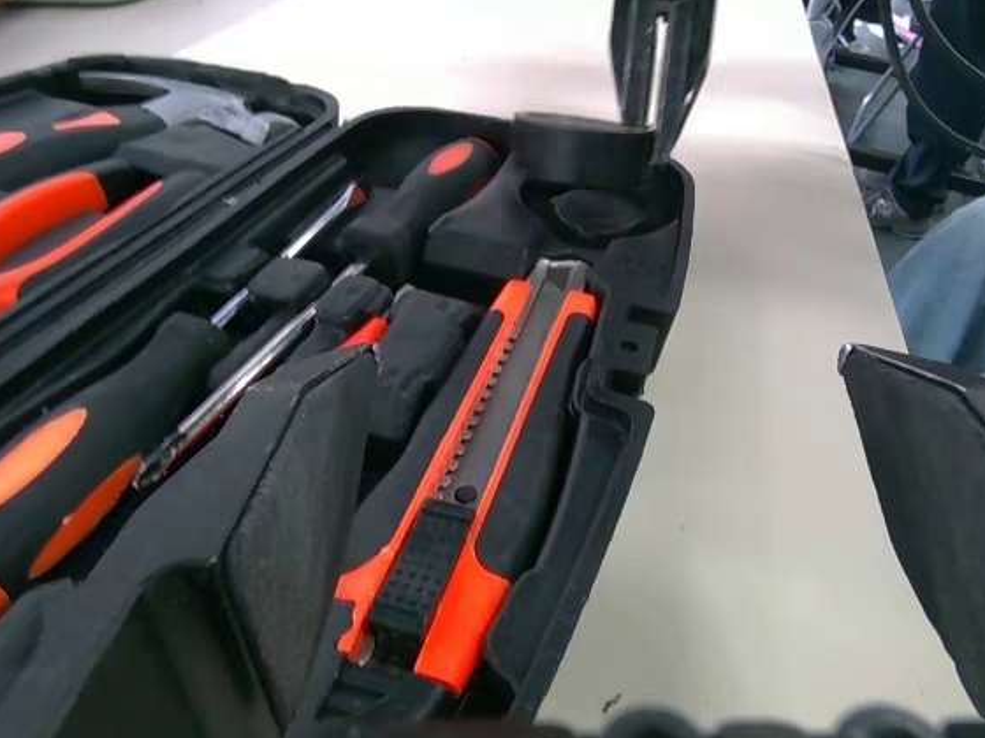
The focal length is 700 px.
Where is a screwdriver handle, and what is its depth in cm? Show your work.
Position in the image: (62, 475)
Endpoints: (58, 409), (129, 480)
Size in pixels = sqrt((129 - 58)^2 + (480 - 409)^2) = 100 px
True size: about 2.2 cm
Depth = focal length * true size / size in pixels = 700 * 2.2 / 100 = 15.4 cm
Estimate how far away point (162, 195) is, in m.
0.220
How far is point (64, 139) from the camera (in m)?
0.250
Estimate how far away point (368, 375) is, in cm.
10.3
